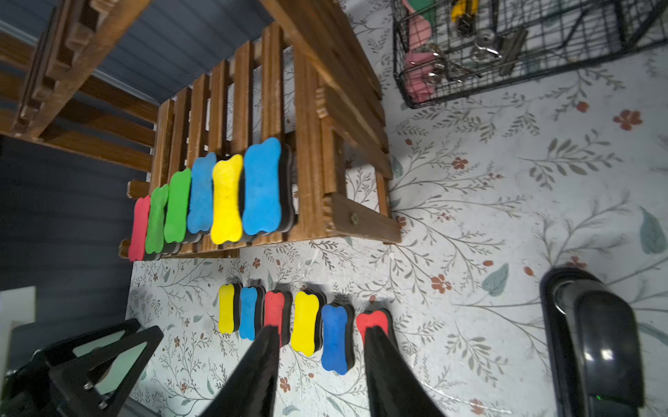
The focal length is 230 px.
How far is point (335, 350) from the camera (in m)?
0.284
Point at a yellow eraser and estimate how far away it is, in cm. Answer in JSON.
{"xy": [230, 290], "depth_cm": 40.2}
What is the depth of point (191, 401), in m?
0.428
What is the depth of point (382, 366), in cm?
7.1
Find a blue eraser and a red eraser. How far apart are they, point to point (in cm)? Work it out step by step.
Blue eraser: pixel (337, 315), depth ≈ 29.1 cm
Red eraser: pixel (142, 206), depth ≈ 28.3 cm
Gap in the image plane ≈ 26.7 cm
Depth gap = 29.1 - 28.3 = 0.8 cm
Total distance = √(gap in the image plane² + depth gap²) = √(26.7² + 0.8²) = 26.7 cm
